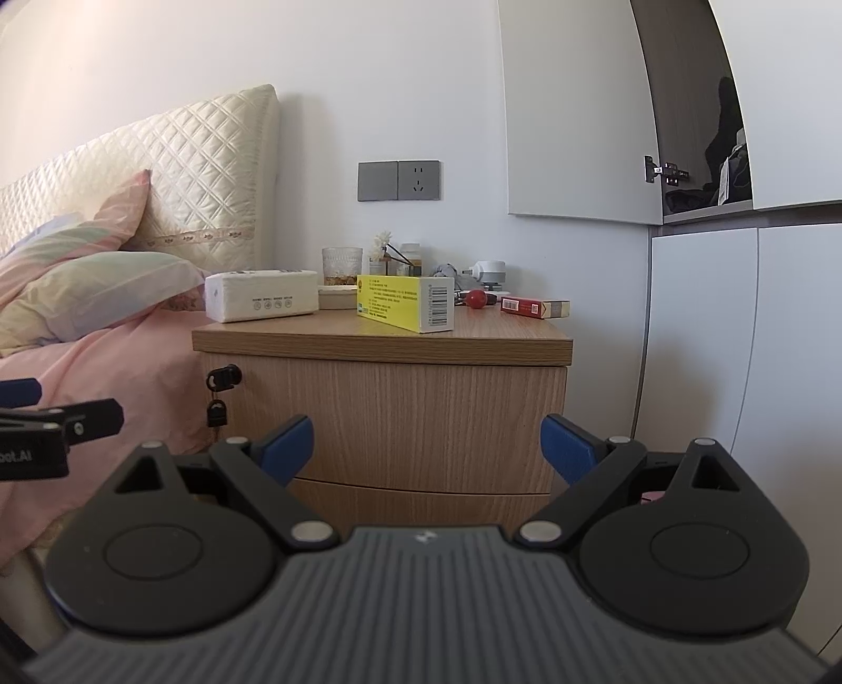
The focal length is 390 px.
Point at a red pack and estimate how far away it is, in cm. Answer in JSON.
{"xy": [534, 308], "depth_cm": 47.6}
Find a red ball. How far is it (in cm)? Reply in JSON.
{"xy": [478, 298], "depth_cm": 57.9}
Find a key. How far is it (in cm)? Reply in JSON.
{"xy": [217, 415], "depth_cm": 37.0}
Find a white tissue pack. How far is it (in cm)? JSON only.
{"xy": [262, 302], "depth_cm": 44.7}
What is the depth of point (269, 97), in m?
0.698
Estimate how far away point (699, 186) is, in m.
0.690
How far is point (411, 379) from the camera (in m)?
0.369
